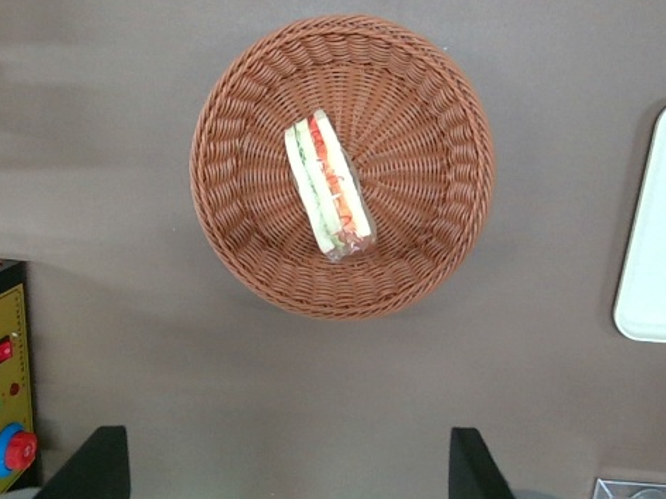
distance camera the point at column 651, row 86
Answer in inches.
Answer:
21.8 in
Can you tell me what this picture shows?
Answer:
A view from above of a packaged sandwich in a round wicker basket on a grey surface, with part of a white tray on the right, a yellow panel with red buttons on the left, and dark gripper fingers at the bottom.
How far into the scene is the point at column 273, row 492, counting from the camera, in inches?
Answer:
27.1 in
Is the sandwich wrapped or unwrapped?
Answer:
Wrapped in clear plastic
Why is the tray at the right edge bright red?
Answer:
The tray at the right edge isn't red; it's white.
How far back from the lens is the reddish-brown woven wicker basket at column 422, row 169, in inches?
Answer:
22.4 in
